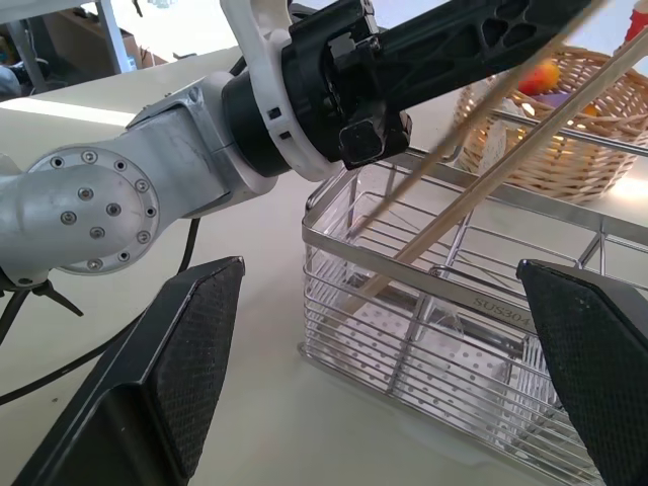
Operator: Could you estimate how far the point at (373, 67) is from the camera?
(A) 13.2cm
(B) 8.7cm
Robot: (A) 13.2cm
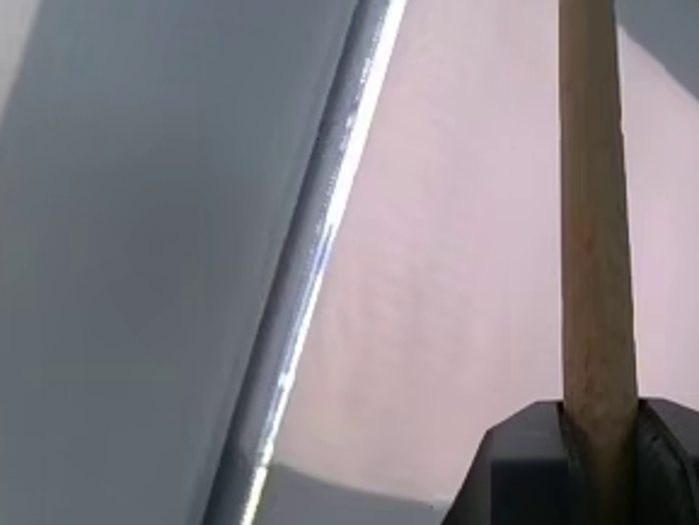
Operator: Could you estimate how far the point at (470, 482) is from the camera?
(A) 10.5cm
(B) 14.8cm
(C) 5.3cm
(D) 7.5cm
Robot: (D) 7.5cm
